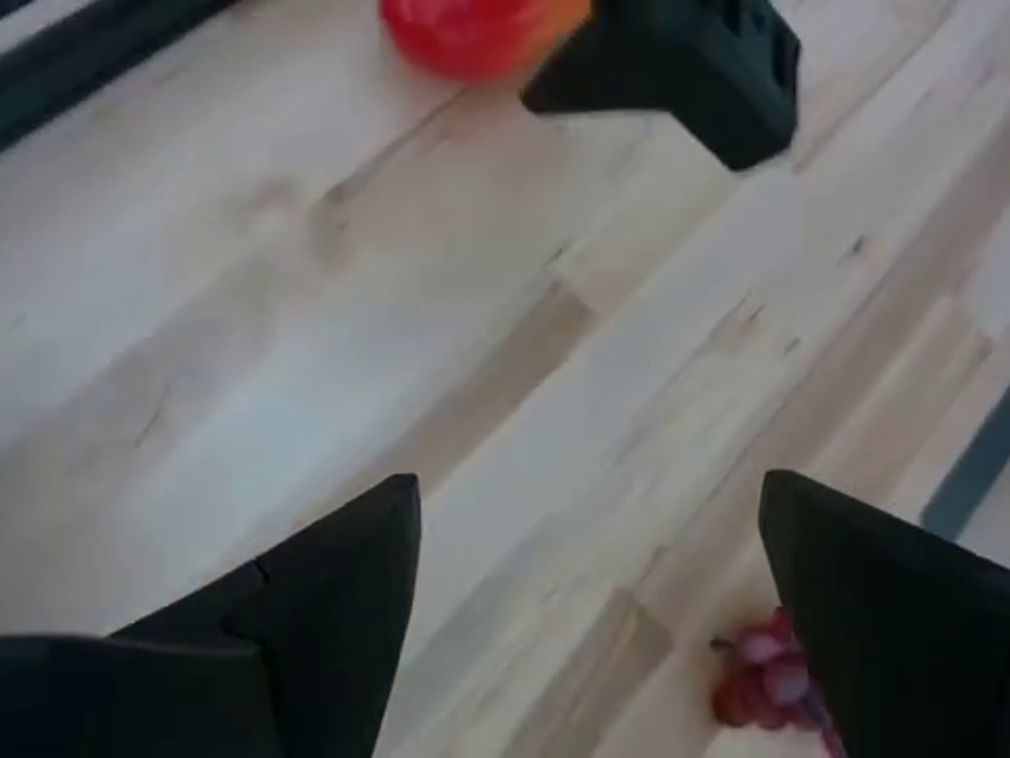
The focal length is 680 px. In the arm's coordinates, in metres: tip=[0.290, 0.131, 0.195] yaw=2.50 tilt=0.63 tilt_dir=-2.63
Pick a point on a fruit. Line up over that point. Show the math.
Fruit: pixel (472, 41)
Spot straight below the gripper: (425, 526)
Gap right in the picture ≈ 0.007 m
Gap up in the picture ≈ 0.209 m
Picture right, in the arm's axes = (cos(yaw), sin(yaw)) = (cos(2.50), sin(2.50)) = (-0.801, 0.598)
Picture up, in the arm's axes = (-sin(yaw), cos(yaw)) = (-0.598, -0.801)
Move = gap right · picture right + gap up · picture up = 0.007 · (-0.801, 0.598) + 0.209 · (-0.598, -0.801) = (-0.131, -0.163) m
Target = tip + move = (0.290, 0.131) + (-0.131, -0.163) = (0.159, -0.032) m
Distance to move = √((-0.131)² + (-0.163)²) = 0.209 m
Lined up to begin with (within 0.02 m)? 0.209 ≥ 0.02, so no
